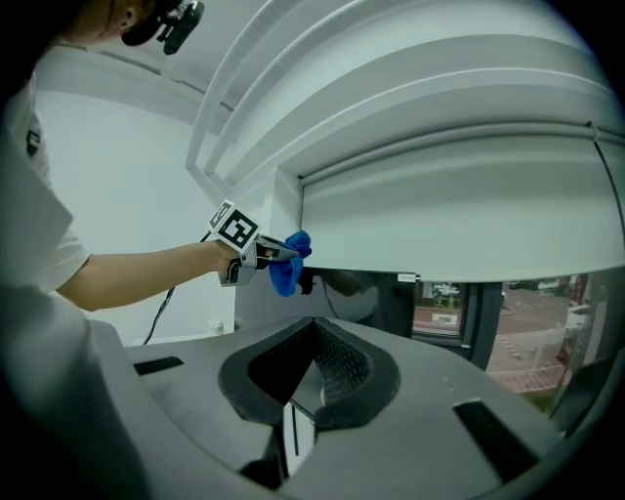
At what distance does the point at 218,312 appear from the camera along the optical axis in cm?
115.1

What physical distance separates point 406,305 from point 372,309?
51mm

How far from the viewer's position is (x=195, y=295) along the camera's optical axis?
1028 millimetres

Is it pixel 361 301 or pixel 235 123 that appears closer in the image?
pixel 361 301

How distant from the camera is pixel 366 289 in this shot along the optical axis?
21.9 cm

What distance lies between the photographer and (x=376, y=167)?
25.09 inches

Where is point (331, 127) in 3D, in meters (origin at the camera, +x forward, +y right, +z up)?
(0.578, 0.085, 0.556)

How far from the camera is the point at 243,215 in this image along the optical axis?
0.246m

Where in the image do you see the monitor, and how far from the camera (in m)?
(376,293), 0.208 m

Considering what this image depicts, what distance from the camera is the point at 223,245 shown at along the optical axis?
0.823 feet

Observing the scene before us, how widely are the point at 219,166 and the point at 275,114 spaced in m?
0.894

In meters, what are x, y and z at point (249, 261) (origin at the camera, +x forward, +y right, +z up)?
(0.267, -0.121, -0.028)

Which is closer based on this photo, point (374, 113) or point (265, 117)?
point (374, 113)

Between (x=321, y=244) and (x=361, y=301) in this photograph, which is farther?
(x=321, y=244)

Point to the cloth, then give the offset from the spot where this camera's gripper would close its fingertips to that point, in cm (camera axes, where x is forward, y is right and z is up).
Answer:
(289, 266), offset (22.4, -4.7, 0.8)

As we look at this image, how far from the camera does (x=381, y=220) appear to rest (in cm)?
59.9

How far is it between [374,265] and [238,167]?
1.311 meters

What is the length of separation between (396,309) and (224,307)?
4.831 ft

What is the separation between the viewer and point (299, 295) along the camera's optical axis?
316 mm
